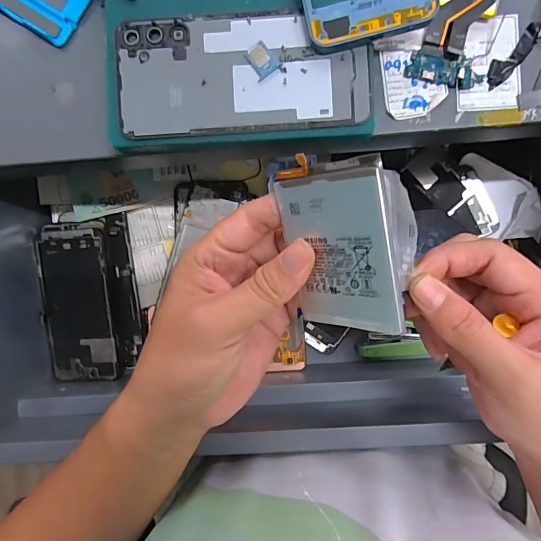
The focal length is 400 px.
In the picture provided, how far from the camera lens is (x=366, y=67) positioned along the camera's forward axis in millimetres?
242

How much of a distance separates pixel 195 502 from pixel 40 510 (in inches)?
3.98

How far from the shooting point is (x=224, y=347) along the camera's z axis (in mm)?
207

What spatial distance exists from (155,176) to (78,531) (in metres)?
0.302

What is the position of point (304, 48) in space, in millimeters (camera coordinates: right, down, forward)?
(21, -135, 243)

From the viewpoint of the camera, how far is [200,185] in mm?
392

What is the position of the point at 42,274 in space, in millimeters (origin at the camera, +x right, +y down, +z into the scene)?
(-232, 4, 405)

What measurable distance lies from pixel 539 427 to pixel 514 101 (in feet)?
0.641

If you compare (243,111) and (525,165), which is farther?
(525,165)

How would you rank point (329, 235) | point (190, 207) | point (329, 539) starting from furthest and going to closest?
point (190, 207)
point (329, 539)
point (329, 235)

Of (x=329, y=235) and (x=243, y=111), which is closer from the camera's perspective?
(x=329, y=235)

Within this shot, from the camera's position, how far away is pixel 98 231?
394 mm

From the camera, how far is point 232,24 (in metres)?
0.245

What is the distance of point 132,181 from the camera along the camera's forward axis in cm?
40.5

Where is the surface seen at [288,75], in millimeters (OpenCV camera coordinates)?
(11, -119, 243)

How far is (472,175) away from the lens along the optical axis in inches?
15.52

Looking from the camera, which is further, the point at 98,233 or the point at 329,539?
the point at 98,233

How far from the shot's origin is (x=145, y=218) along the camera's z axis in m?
0.415

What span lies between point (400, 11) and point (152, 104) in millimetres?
157

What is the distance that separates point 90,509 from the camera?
0.806ft

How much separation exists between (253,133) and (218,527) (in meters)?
0.236

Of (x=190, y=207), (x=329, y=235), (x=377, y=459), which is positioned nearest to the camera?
(x=329, y=235)

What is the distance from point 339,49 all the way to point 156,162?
227 mm
